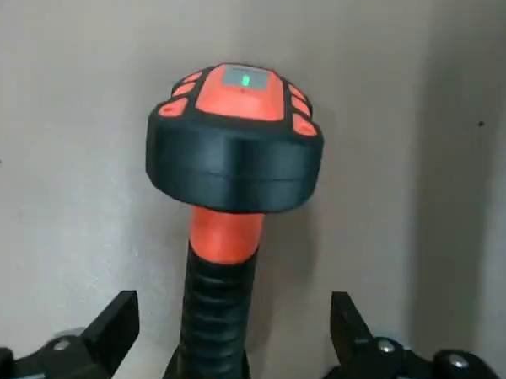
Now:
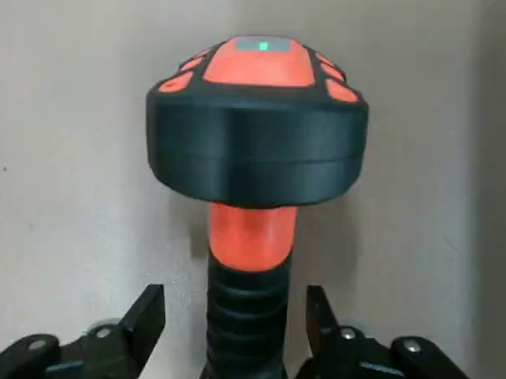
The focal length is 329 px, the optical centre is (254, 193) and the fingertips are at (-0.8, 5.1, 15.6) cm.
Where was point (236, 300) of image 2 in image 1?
[210, 287]
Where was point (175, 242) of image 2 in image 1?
[156, 239]
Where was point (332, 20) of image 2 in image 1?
[312, 49]
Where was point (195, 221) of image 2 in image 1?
[175, 221]
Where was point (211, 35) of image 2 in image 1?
[207, 56]
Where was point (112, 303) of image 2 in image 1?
[92, 291]
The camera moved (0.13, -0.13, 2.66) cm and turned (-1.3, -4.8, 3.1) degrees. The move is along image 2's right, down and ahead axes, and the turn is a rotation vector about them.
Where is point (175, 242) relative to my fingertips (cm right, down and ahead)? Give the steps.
Match in image 1: (156, 239)
Lens distortion: small, but the parallax is too slight for a reliable depth
Depth by eye ≈ 18.5 cm
Right of the camera = (x − centre x) × depth ÷ focal length = (175 − 254) × 18.5 ÷ 329 = -4.4 cm
Down from the camera = (y − centre y) × depth ÷ focal length = (242 − 193) × 18.5 ÷ 329 = 2.8 cm
Offset = (right, down, depth) − fingertips = (-4.4, 2.8, 18.5) − (-0.8, 5.1, 15.6) = (-3.6, -2.3, 2.9) cm
Between the fingers? no
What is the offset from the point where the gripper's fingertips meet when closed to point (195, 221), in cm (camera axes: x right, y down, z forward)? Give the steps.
Match in image 1: (175, 221)
Lens distortion: small
Without the rotation = (175, 221) rotated by (1.3, 4.8, -3.1) degrees = (205, 217)
Shift in x = 205 − 195 = 10 px
Pixels from centre = 205 − 254 = -49 px
Depth = (focal length × move right − pixels from centre × move ahead) ÷ shift = (329 × 0.13 − (-49) × 2.66) ÷ 10 = (42.77 − (-130.34)) ÷ 10 = 173.11 ÷ 10 = 17.3 cm
Right of the camera = (x − centre x) × depth ÷ focal length = (195 − 254) × 17.3 ÷ 329 = -3.1 cm
Down from the camera = (y − centre y) × depth ÷ focal length = (221 − 193) × 17.3 ÷ 329 = 1.5 cm
Offset = (right, down, depth) − fingertips = (-3.1, 1.5, 17.3) − (-0.8, 5.1, 15.6) = (-2.3, -3.6, 1.7) cm
Between the fingers? no
